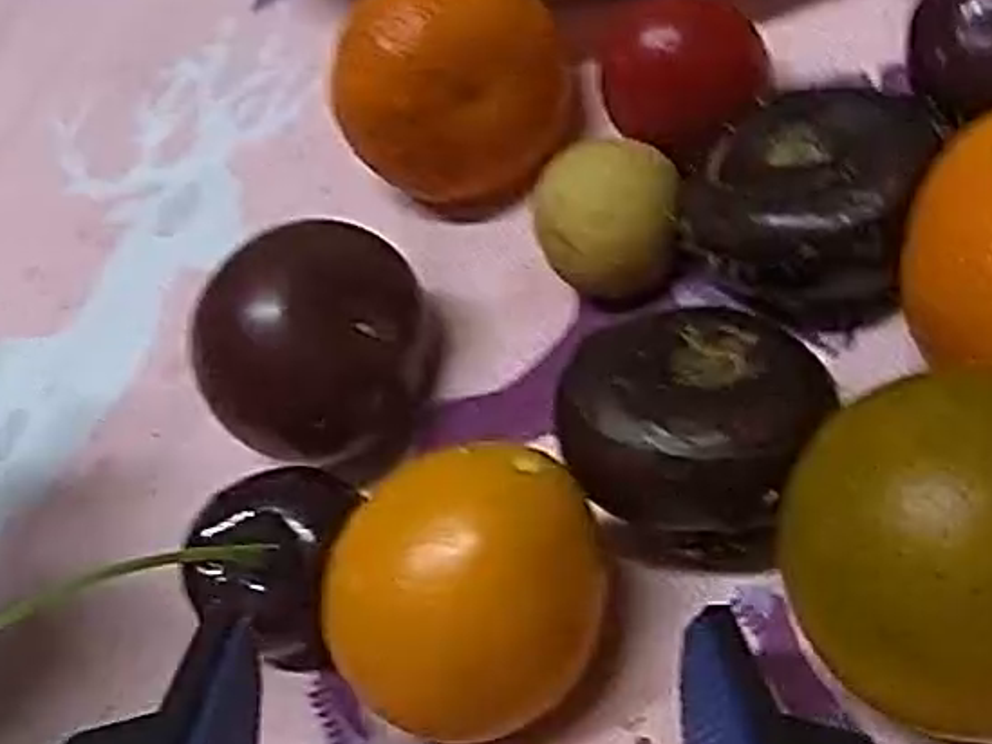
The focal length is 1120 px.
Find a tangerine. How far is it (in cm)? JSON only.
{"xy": [450, 89], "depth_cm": 18.8}
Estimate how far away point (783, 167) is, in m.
0.157
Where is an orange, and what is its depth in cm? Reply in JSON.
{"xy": [470, 571], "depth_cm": 12.2}
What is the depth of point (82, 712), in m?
0.171
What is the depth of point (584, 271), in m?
0.171
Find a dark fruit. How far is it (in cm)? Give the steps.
Location: (309, 325)
Edge pixels: (192, 322), (434, 361)
Apparent span = sqrt((434 - 192)^2 + (361 - 322)^2) = 245 px
True span ≈ 3.9 cm
Distance = focal length * true span / apparent span = 1120 * 3.9 / 245 = 17.8 cm
